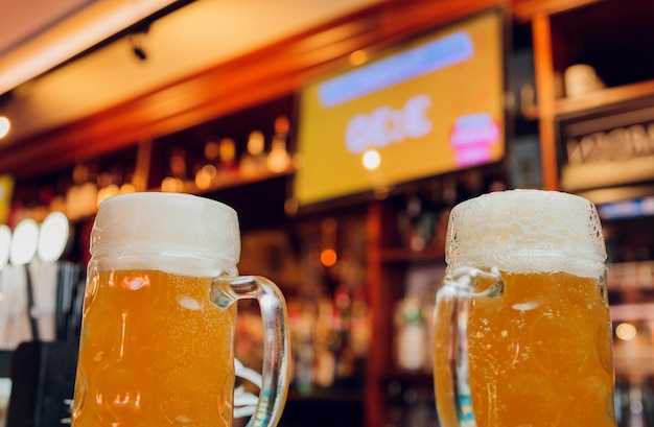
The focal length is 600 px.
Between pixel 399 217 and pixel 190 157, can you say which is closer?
pixel 399 217

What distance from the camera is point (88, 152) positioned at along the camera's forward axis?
13.6 feet

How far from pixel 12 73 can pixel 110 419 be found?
5.14 feet

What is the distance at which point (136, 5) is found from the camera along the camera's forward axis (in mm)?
1334

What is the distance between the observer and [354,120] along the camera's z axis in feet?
8.85

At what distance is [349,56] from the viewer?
9.32 feet

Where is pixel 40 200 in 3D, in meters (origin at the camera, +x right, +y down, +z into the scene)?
(-2.32, -0.10, 4.87)

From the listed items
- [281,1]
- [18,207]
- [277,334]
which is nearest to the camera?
[277,334]

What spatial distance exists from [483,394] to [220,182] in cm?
289

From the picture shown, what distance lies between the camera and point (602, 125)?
2277 millimetres

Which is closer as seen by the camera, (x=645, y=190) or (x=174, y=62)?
(x=645, y=190)

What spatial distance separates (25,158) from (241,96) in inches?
91.3

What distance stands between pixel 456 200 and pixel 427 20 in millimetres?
803

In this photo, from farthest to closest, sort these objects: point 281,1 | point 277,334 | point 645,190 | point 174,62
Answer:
point 174,62
point 281,1
point 645,190
point 277,334

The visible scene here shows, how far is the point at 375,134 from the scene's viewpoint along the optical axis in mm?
2592

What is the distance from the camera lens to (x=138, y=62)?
155 cm

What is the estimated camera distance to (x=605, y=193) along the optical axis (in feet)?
7.07

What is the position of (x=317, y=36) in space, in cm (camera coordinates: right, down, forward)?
(-5, -87, 295)

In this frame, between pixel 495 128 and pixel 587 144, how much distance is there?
1.40 ft

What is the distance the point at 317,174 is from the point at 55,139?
2.54 meters

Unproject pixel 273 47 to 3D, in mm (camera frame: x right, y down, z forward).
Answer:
(-278, -859, 3117)

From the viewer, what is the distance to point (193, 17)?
285 cm

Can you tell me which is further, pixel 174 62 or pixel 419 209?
pixel 174 62
